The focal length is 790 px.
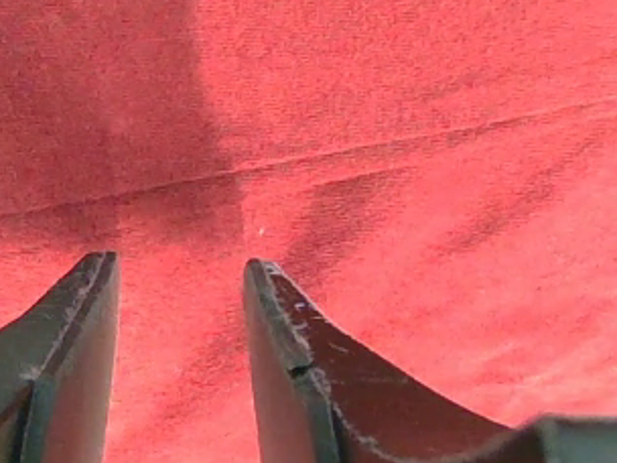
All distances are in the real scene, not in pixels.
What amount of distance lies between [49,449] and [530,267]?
0.126 meters

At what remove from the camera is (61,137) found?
0.134 metres

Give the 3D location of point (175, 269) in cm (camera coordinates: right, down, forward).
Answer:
(-2.7, 0.8, 16.2)

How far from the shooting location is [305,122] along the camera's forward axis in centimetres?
14.6

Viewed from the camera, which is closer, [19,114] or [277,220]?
[19,114]

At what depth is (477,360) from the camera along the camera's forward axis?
0.679ft

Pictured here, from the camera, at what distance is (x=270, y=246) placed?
0.539 feet

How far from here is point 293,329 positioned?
0.108 meters

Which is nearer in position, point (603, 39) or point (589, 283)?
point (603, 39)

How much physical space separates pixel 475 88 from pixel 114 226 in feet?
0.239

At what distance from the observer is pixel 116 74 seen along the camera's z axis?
5.09 inches

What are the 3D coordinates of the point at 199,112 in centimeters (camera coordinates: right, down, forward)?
(-1.9, -2.1, 13.9)

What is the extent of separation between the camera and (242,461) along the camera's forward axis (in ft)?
0.698

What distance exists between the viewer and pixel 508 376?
0.215 metres

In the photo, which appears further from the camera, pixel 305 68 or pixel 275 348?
pixel 305 68

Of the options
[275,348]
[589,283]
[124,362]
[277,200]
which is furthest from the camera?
[589,283]

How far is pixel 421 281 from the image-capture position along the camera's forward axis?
0.183 metres

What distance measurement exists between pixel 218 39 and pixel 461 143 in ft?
0.180

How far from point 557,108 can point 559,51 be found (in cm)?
1.3

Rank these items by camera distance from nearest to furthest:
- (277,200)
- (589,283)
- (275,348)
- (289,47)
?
(275,348), (289,47), (277,200), (589,283)

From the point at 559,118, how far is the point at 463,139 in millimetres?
19

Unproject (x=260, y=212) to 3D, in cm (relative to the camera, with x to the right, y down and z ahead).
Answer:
(-1.0, -0.4, 15.8)
